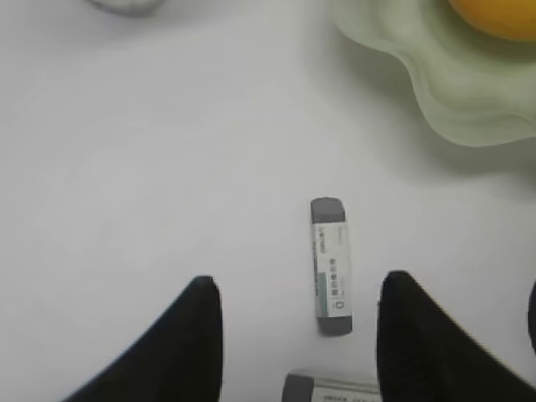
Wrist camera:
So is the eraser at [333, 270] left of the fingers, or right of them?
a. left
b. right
b
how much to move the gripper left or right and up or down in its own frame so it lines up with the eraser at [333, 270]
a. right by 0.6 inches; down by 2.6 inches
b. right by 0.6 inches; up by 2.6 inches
a
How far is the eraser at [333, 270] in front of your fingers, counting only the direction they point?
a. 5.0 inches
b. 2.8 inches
a
